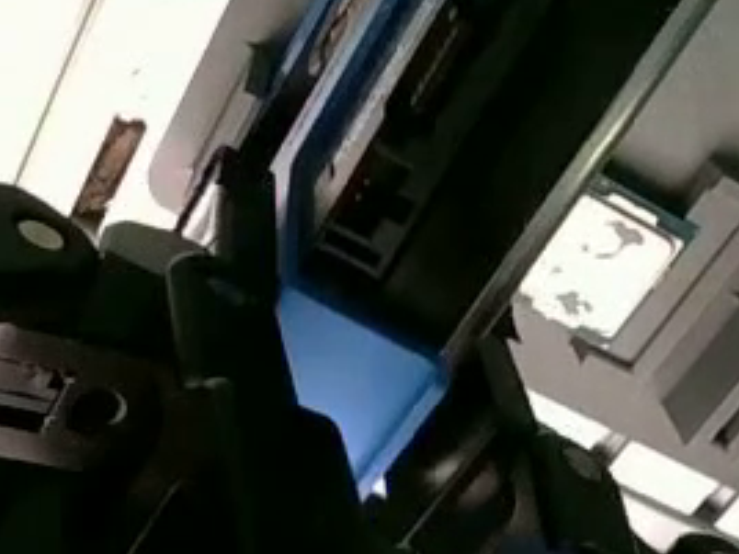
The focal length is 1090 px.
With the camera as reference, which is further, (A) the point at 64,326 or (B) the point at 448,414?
(B) the point at 448,414

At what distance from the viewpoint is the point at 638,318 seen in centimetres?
27.9

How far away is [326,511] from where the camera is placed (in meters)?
0.086

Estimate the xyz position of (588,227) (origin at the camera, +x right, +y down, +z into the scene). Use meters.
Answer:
(0.051, -0.011, 0.265)

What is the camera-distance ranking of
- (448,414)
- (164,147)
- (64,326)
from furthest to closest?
(164,147), (448,414), (64,326)

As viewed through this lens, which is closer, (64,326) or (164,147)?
(64,326)

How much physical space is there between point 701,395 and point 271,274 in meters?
0.188

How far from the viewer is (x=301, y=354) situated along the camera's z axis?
12.2 centimetres

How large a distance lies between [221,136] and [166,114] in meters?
0.018

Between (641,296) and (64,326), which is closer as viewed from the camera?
(64,326)

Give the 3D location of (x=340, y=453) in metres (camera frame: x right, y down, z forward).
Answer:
(-0.003, 0.016, 0.095)

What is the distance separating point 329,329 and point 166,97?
0.163 m

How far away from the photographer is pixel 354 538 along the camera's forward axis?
8.4 cm

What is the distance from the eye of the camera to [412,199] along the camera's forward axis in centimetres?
12.2

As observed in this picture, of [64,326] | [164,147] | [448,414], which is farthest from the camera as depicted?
[164,147]

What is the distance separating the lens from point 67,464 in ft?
0.337

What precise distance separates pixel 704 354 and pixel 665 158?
5.4cm

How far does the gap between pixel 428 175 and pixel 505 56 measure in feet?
0.048

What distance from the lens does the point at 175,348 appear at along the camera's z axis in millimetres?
104

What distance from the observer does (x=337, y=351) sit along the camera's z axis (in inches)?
4.77

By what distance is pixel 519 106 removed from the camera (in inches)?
4.72

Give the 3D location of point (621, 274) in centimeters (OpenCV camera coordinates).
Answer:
(6.1, 0.0, 27.1)
